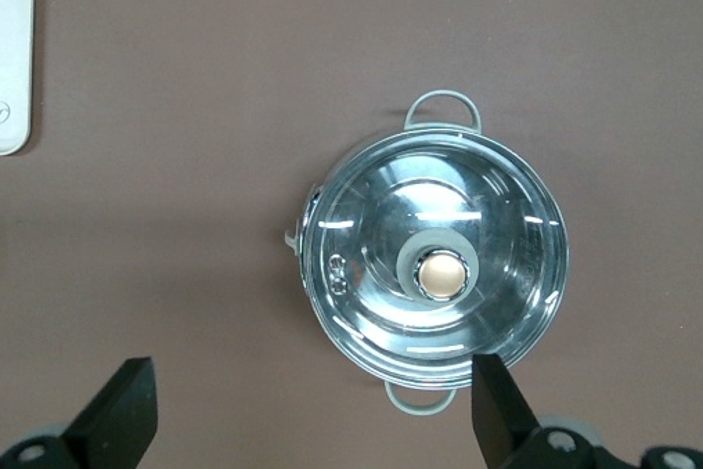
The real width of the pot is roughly 24 centimetres.
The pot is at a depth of 45 centimetres.
